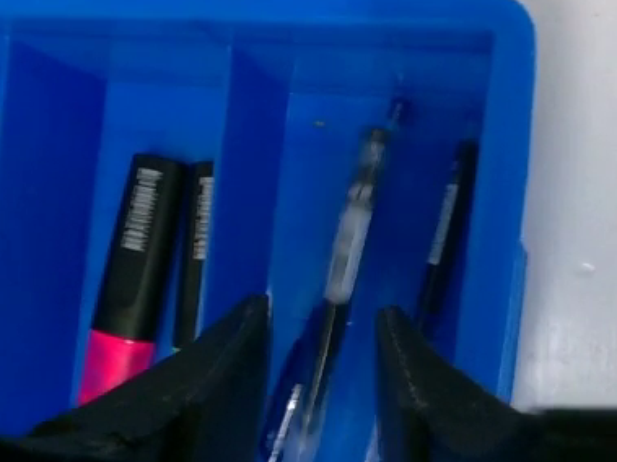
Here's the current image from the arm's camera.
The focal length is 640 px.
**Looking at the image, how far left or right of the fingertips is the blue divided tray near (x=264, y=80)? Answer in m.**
The lateral move that lines the hand up with the blue divided tray near (x=264, y=80) is 0.023 meters left.

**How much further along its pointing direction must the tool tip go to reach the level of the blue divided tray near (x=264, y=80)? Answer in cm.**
Looking down the gripper's axis, the fingertips are behind the blue divided tray near (x=264, y=80) by 10.7 centimeters.

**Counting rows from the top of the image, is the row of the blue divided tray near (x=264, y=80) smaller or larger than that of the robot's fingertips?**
The row number is smaller for the blue divided tray near (x=264, y=80).

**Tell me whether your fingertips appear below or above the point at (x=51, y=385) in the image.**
In the image, the fingertips are above the point at (x=51, y=385).

